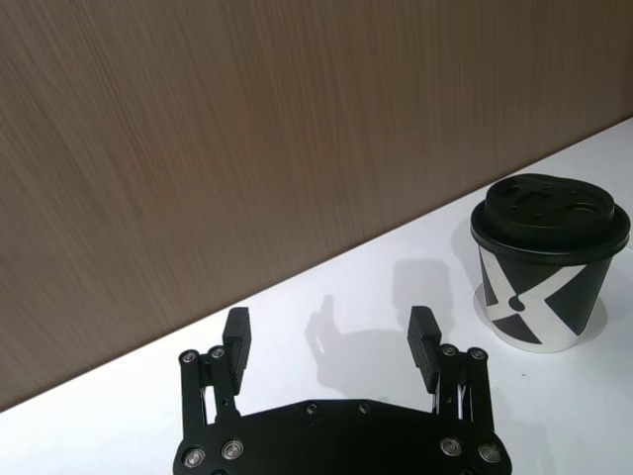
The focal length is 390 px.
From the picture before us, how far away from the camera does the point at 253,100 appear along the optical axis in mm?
334

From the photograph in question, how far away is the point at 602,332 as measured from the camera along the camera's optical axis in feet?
0.906

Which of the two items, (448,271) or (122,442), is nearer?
(122,442)

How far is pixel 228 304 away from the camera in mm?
406

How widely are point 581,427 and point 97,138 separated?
375 millimetres

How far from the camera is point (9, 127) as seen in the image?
0.870ft

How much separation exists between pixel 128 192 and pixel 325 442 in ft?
0.931

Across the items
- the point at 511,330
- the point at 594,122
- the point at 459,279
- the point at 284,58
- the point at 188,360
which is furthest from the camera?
the point at 594,122

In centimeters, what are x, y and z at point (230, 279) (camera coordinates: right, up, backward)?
(-8.7, -3.7, -39.4)

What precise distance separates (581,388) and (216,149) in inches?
12.61

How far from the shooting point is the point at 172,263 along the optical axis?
35.9cm

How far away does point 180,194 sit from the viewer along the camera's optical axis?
336 mm

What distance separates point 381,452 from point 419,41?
395 millimetres

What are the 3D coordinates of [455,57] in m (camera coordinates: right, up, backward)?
(0.148, 0.197, -0.412)

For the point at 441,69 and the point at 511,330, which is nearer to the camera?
the point at 511,330

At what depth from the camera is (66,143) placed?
0.283 m

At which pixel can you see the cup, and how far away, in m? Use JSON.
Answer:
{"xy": [543, 267], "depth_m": 0.222}

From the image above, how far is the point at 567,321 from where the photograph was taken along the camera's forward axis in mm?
251
